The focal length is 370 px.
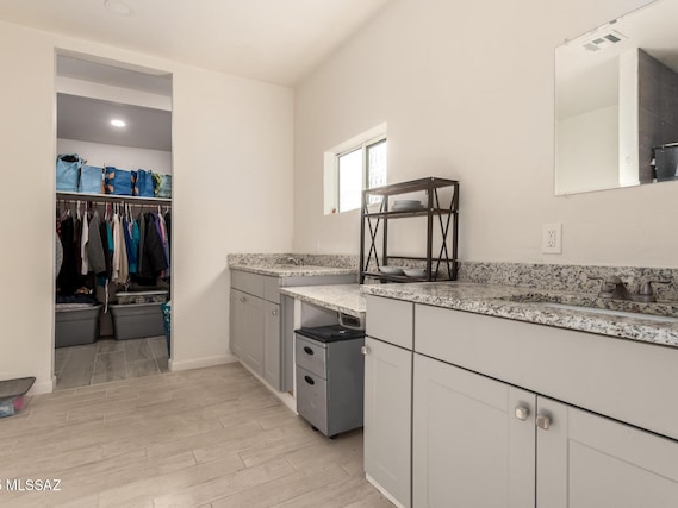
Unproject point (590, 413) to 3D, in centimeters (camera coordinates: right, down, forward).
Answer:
(57, 36, 84)

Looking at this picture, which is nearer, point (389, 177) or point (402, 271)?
point (402, 271)

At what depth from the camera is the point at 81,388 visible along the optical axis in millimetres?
2767

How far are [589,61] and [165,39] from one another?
2830mm

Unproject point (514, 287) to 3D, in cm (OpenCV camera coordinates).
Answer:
(75, 14, 159)

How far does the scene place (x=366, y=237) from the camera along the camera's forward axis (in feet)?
8.44

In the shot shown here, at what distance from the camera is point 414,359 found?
1335 millimetres

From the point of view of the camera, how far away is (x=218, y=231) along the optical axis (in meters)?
3.38

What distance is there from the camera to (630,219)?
1256 millimetres

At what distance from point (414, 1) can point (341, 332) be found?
1.99m

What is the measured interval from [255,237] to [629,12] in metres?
2.98

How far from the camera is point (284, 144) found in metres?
3.69

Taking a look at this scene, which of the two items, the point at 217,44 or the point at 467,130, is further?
the point at 217,44

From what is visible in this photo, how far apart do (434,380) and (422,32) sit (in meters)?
1.92

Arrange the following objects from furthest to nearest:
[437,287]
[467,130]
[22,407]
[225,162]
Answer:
[225,162]
[22,407]
[467,130]
[437,287]

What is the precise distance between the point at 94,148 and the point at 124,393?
3.56 m

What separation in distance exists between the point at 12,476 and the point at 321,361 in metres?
1.50

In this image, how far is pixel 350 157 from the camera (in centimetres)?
314

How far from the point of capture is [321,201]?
128 inches

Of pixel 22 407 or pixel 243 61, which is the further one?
pixel 243 61

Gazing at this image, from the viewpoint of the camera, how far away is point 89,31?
107 inches

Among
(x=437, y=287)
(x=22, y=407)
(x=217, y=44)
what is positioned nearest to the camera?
(x=437, y=287)

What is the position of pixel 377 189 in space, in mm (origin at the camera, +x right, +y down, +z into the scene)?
(227, -383, 2197)
